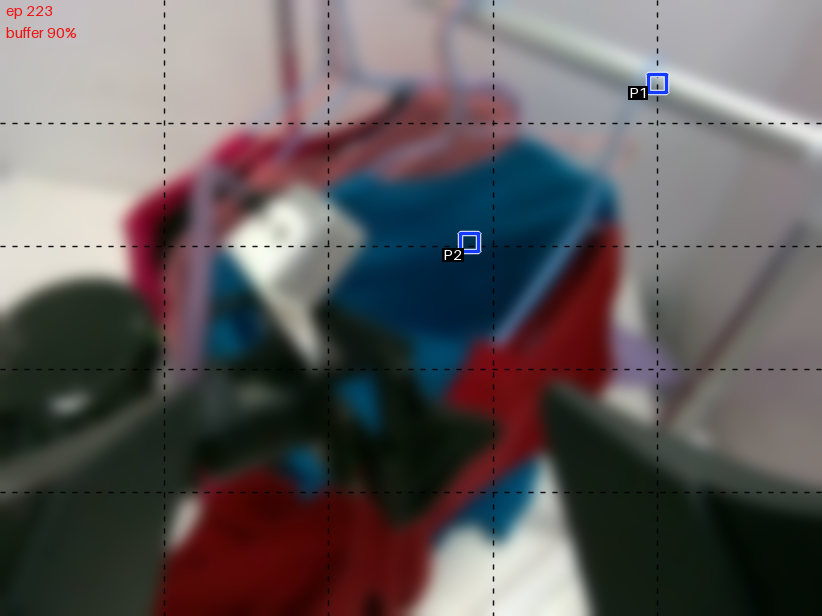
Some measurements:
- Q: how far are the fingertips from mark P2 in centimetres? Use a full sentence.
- Mark P2 lies roughly 41.4 cm from the fingertips.
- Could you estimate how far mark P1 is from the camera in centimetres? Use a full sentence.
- Relative to the camera, mark P1 sits at a depth of 28.2 cm.
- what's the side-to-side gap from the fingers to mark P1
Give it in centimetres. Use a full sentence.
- The side offset from the fingertips to mark P1 works out to 14.5 cm right.
